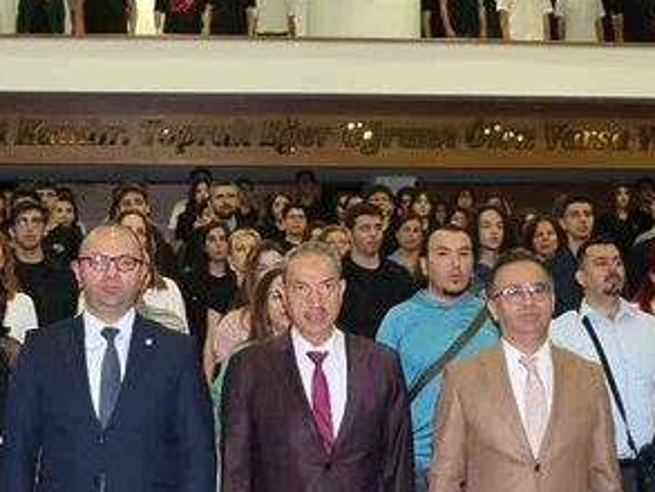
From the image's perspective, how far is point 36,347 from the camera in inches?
133

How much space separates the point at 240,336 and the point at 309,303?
1466 mm

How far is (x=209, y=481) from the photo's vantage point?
338 centimetres

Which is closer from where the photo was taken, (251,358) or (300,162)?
(251,358)

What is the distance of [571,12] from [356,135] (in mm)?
2650

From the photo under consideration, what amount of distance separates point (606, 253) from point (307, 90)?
21.6ft

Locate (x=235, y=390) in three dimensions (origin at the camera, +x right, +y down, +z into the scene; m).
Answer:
(-0.25, 0.38, 3.51)

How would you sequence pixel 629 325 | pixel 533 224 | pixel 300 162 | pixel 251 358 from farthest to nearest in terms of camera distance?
1. pixel 300 162
2. pixel 533 224
3. pixel 629 325
4. pixel 251 358

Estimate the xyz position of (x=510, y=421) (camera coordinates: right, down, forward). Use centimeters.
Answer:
(48, 46, 357)

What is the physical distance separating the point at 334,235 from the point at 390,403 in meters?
2.95

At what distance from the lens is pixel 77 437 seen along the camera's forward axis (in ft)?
10.9

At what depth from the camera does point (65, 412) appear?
334 centimetres

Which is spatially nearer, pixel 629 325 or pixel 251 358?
pixel 251 358

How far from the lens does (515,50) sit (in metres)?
11.1

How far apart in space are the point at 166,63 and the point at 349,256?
4.73 meters

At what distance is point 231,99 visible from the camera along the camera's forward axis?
11.2 m

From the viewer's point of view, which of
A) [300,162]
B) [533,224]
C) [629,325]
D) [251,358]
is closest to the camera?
[251,358]

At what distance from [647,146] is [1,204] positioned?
20.1ft

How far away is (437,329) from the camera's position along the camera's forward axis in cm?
437

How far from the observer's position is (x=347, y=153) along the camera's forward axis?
1145 centimetres

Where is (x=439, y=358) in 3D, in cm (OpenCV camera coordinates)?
(36, 36, 430)

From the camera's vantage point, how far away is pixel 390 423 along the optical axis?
3525 millimetres
